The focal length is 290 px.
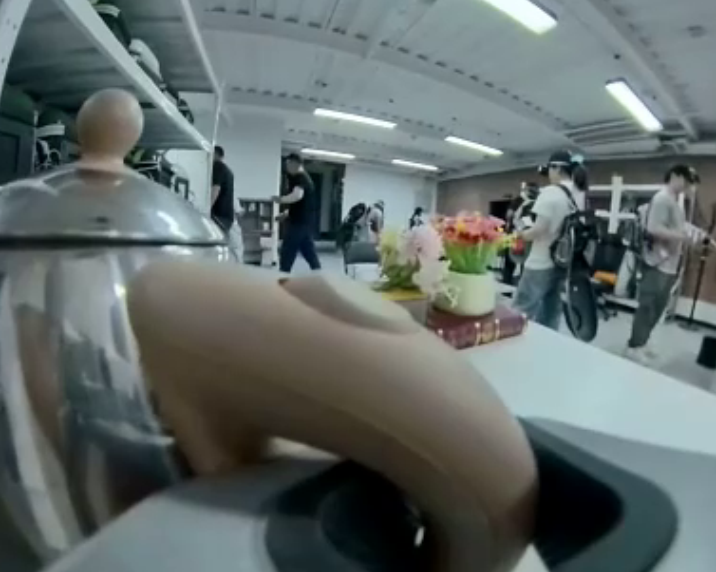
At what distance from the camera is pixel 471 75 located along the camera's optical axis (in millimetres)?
2771

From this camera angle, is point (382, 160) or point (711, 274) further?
point (382, 160)

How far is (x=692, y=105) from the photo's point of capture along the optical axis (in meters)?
1.460

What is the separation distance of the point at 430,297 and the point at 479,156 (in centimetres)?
510.0

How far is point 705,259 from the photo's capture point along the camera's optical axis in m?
1.813

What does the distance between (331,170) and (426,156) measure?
1754mm

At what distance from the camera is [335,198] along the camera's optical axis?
537.8 cm

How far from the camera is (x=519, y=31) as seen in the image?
1.784 m

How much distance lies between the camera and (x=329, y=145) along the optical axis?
16.558 feet

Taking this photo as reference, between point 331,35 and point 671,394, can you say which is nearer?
point 671,394

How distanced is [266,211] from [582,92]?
533.6cm

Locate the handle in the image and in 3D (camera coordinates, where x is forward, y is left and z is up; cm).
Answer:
[335,367], at (6.4, 0.5, -1.8)

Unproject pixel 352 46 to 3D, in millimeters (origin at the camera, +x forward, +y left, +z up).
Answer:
(2496, 221, 2408)

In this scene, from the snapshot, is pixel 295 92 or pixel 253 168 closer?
pixel 295 92

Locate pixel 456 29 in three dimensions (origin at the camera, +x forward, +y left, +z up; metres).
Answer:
(2.042, -0.734, 2.430)

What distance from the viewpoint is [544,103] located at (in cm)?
288.8

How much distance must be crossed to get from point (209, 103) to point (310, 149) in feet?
6.120

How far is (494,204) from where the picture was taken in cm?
438.9
